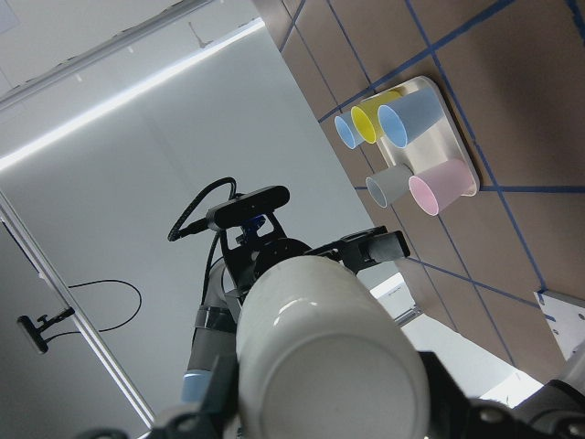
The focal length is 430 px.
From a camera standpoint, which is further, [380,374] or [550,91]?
[550,91]

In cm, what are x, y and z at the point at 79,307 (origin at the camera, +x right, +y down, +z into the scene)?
(-63.4, 25.9, 125.0)

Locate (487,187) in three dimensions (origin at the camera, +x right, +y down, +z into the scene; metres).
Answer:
(0.313, -0.051, 0.689)

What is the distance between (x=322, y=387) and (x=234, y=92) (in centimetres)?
249.3

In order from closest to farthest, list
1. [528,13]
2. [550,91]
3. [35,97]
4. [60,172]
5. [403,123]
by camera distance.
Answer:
1. [528,13]
2. [550,91]
3. [403,123]
4. [35,97]
5. [60,172]

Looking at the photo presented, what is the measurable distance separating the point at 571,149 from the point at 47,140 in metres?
2.482

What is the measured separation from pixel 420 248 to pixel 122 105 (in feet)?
6.301

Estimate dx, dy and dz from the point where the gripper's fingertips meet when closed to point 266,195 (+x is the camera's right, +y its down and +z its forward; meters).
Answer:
(-0.041, -0.083, 0.277)

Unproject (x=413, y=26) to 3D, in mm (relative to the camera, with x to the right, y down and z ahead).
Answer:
(178, -289, 634)

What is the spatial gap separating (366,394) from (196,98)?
8.165 ft

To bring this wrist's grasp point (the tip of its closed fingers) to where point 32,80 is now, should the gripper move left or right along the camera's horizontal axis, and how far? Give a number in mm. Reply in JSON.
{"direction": "left", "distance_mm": 735}

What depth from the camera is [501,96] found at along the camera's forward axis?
0.551 m

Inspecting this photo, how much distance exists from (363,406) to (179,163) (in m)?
2.438

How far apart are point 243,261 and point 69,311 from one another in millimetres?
1040

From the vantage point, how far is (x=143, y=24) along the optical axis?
3.979 feet

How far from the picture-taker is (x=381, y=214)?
126.4cm

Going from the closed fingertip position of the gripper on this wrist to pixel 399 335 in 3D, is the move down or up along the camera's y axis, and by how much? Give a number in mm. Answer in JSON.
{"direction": "up", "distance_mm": 21}

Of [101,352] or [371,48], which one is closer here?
[371,48]

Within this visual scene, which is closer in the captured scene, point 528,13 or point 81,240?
point 528,13

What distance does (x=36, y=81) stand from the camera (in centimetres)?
116.7

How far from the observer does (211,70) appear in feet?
7.993

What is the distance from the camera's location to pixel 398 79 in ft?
2.482

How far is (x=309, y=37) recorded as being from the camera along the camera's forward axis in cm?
101.7

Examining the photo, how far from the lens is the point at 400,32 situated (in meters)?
0.674

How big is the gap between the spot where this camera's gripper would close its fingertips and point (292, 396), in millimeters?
32

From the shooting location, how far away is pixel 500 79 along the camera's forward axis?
0.535 meters

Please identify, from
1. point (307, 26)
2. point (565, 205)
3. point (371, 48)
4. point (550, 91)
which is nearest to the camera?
point (550, 91)
